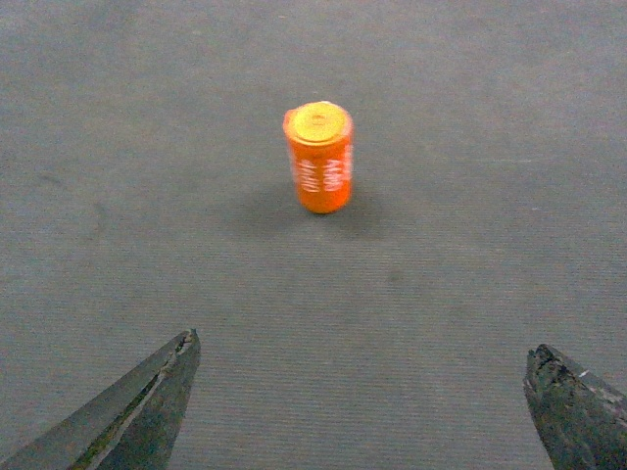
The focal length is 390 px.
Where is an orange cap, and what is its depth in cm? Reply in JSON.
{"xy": [318, 157], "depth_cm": 25.5}
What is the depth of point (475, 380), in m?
0.25
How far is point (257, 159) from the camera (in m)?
0.34
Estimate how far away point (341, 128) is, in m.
0.25
